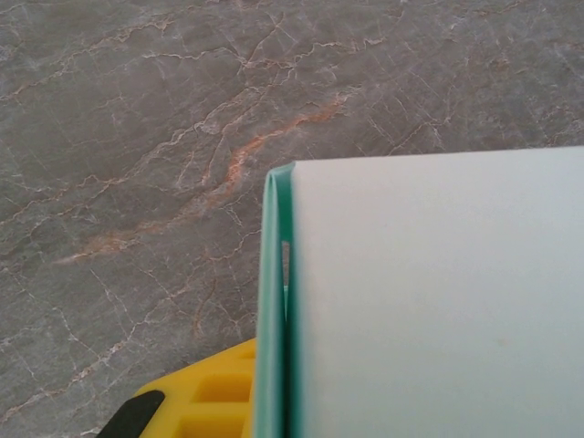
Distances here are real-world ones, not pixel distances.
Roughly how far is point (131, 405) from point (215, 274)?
0.12 metres

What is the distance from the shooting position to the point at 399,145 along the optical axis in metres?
0.22

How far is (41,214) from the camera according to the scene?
0.577 ft

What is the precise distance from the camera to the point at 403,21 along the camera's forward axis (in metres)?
0.24

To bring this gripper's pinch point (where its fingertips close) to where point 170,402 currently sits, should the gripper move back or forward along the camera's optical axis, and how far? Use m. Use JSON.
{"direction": "back", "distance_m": 0.033}

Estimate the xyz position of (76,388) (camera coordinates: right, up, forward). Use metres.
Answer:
(-0.097, -0.077, 0.162)

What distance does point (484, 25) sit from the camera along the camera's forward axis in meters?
0.25

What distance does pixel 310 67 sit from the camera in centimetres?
22.0

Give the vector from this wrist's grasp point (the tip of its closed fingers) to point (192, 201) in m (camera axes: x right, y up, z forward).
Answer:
(-0.051, 0.045, 0.096)

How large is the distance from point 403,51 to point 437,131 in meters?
0.06

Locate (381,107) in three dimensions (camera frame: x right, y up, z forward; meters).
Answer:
(0.059, 0.070, 0.223)

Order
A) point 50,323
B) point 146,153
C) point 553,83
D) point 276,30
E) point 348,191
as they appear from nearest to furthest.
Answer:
point 348,191 → point 50,323 → point 146,153 → point 276,30 → point 553,83

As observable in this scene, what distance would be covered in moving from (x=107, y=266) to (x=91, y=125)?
0.250ft

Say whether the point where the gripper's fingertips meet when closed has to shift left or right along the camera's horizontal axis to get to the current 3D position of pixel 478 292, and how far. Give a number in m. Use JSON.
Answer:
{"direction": "right", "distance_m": 0.028}

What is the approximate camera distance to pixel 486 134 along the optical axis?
23.2 centimetres

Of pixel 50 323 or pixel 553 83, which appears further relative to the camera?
pixel 553 83

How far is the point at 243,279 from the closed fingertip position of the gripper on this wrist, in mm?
95

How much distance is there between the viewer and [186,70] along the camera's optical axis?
0.675 feet

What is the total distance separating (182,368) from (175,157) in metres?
0.11

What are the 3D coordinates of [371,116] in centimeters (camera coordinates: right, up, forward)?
(5.2, 6.4, 22.0)

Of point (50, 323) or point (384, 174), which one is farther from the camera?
point (50, 323)

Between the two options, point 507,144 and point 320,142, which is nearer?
point 320,142

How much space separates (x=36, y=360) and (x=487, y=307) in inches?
7.40

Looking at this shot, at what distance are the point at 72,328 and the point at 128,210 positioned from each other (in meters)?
0.06

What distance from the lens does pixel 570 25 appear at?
266 millimetres

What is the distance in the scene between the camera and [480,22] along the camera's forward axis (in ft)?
0.83

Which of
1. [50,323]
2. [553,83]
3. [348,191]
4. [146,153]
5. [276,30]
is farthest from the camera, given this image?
[553,83]
